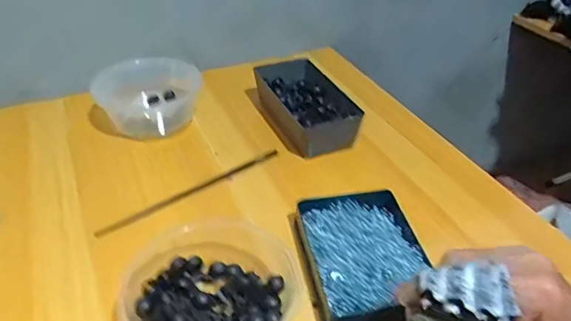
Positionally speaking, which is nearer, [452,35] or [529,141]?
[452,35]

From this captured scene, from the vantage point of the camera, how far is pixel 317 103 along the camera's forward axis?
63.4cm

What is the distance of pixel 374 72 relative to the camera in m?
1.277

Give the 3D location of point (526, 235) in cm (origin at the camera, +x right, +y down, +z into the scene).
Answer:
(26.1, 8.1, 51.2)

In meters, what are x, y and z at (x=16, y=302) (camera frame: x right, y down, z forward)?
(-0.244, 0.129, 0.430)

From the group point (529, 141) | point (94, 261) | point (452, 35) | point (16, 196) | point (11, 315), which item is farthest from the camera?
point (529, 141)

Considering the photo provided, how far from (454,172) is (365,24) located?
68.6cm

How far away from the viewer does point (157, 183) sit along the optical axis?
0.570 metres

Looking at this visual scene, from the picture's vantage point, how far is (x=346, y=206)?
50.2cm

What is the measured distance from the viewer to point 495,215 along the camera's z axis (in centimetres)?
52.5

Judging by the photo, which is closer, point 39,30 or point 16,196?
point 16,196

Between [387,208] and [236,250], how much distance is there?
164 millimetres

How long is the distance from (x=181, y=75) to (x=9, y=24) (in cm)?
28.9

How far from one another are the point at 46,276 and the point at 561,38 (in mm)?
915

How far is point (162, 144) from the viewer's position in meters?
0.633

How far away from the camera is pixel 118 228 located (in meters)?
0.513

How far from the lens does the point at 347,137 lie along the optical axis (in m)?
0.599

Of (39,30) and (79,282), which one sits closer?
(79,282)

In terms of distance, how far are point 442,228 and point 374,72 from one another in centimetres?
82.3

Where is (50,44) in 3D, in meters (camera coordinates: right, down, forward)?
(-0.369, -0.182, 0.744)

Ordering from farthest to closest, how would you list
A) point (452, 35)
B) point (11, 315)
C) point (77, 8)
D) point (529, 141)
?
point (529, 141), point (452, 35), point (77, 8), point (11, 315)

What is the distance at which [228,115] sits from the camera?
70.0 centimetres

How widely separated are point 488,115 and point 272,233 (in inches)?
34.65
